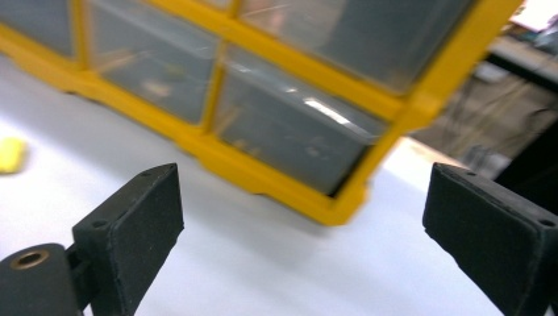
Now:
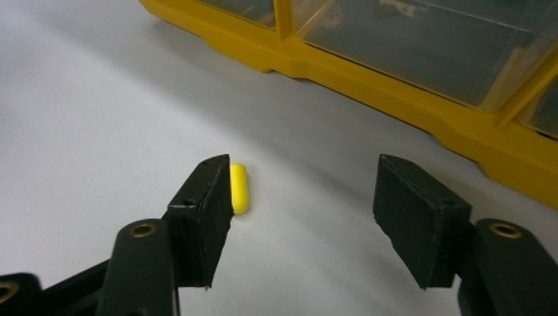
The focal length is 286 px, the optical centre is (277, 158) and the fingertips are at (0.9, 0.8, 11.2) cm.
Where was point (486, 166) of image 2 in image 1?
[203, 161]
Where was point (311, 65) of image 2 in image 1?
[100, 89]
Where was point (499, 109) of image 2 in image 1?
[206, 127]
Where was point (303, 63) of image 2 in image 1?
[95, 88]
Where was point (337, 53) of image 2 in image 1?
[120, 86]
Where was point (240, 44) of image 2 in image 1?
[45, 66]
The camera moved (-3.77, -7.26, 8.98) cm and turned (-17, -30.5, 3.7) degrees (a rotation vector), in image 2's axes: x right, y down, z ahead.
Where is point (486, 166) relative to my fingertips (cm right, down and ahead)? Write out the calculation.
Same point in image 1: (203, 161)
Lens distortion: small
Without the rotation = (203, 161) rotated by (17, 30.5, -3.7) degrees = (358, 71)
Parallax in x = 358 − 486 = -128 px
Pixels from centre = 358 − 277 = 81 px
Depth = (focal length × move right − pixels from centre × move ahead) ÷ parallax = (286 × (-3.77) − 81 × 8.98) ÷ (-128) = (-1078.22 − 727.38) ÷ (-128) = -1805.6 ÷ (-128) = 14.1 cm
Right of the camera = (x − centre x) × depth ÷ focal length = (486 − 277) × 14.1 ÷ 286 = 10.3 cm
Down from the camera = (y − centre y) × depth ÷ focal length = (166 − 158) × 14.1 ÷ 286 = 0.4 cm
From the fingertips = (right, down, depth) − fingertips = (10.3, 0.4, 14.1) − (0.9, 0.8, 11.2) = (9.4, -0.4, 2.9) cm
Between the fingers? no
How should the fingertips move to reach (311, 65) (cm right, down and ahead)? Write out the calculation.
Same point in image 1: (100, 89)
Lens distortion: small
Without the rotation = (100, 89) rotated by (17, 30.5, -3.7) degrees = (257, 15)
Parallax in x = 257 − 311 = -54 px
Pixels from centre = 257 − 277 = -20 px
Depth = (focal length × move right − pixels from centre × move ahead) ÷ parallax = (286 × (-3.77) − (-20) × 8.98) ÷ (-54) = (-1078.22 − (-179.6)) ÷ (-54) = -898.62 ÷ (-54) = 16.6 cm
Right of the camera = (x − centre x) × depth ÷ focal length = (311 − 277) × 16.6 ÷ 286 = 2.0 cm
Down from the camera = (y − centre y) × depth ÷ focal length = (65 − 158) × 16.6 ÷ 286 = -5.4 cm
From the fingertips = (right, down, depth) − fingertips = (2.0, -5.4, 16.6) − (0.9, 0.8, 11.2) = (1.1, -6.2, 5.4) cm
Between the fingers? no
